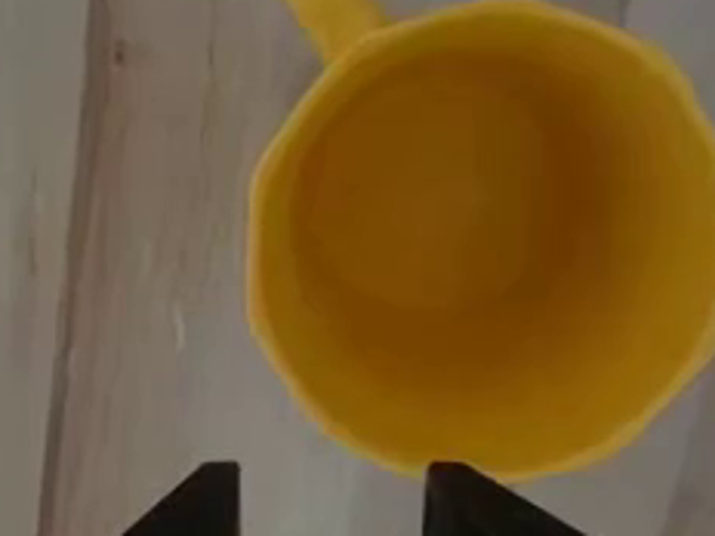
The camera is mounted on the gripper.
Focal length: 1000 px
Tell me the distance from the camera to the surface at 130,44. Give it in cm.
Approx. 26.7 centimetres

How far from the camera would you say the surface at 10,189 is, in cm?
Approx. 27.3 centimetres

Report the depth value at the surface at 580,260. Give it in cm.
Approx. 25.0 centimetres

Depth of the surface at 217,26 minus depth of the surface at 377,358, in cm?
Approx. 3.6 centimetres

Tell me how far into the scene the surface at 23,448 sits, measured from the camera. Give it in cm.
Approx. 28.7 centimetres

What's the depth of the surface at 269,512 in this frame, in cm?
Approx. 29.4 centimetres

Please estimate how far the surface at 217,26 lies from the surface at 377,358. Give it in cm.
Approx. 10.1 centimetres

